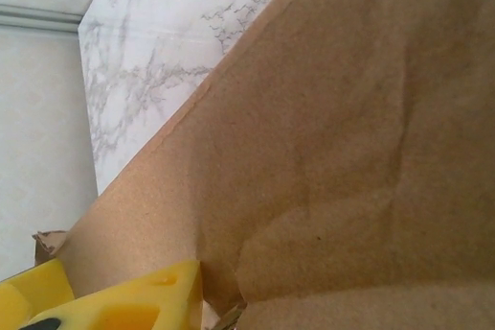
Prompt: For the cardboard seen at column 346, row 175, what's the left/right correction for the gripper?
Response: right 0.017 metres

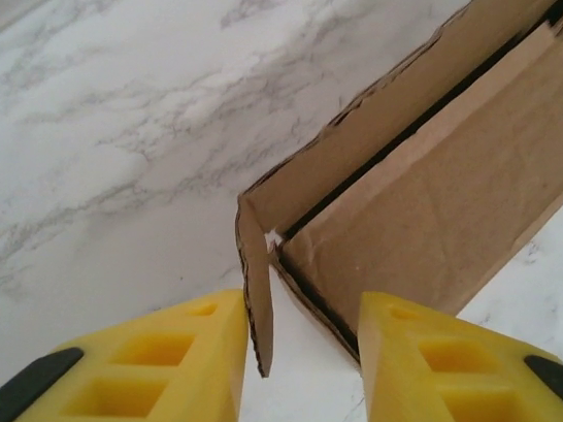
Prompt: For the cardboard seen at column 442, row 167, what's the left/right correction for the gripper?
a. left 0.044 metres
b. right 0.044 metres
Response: b.

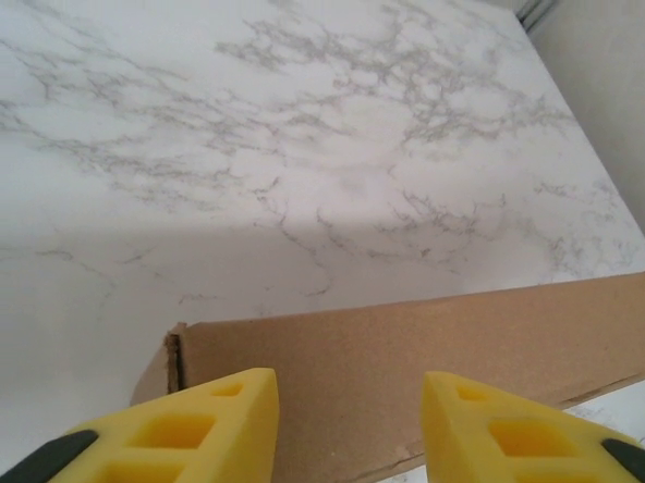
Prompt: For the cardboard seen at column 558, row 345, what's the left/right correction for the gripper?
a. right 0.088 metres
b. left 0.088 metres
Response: a.

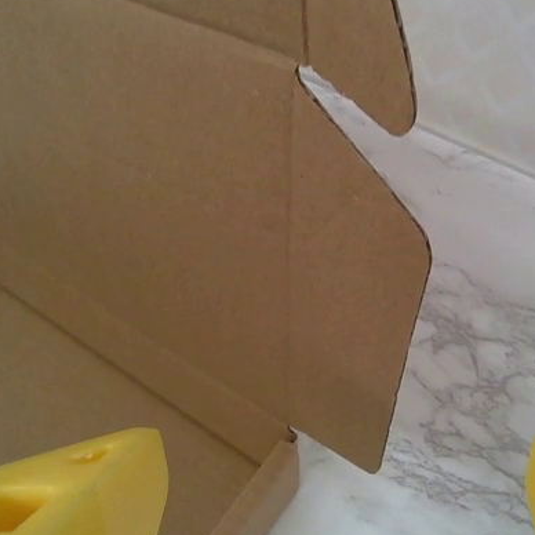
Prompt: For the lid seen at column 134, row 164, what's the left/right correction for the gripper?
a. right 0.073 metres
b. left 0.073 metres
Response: b.

